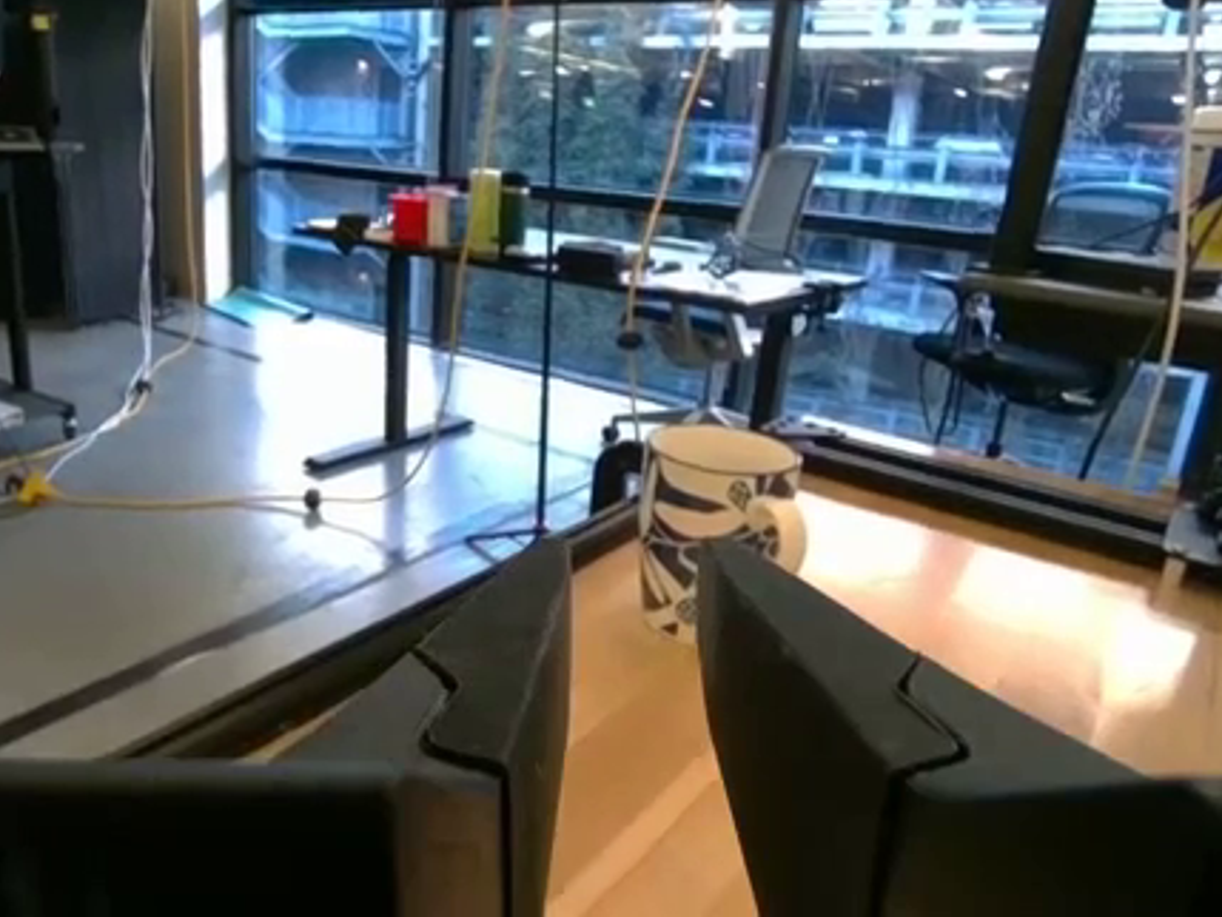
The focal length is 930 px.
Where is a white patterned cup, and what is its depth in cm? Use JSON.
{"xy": [724, 471], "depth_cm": 48.2}
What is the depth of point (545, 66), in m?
3.720
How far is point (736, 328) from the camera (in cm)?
238.1
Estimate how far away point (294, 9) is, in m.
4.423
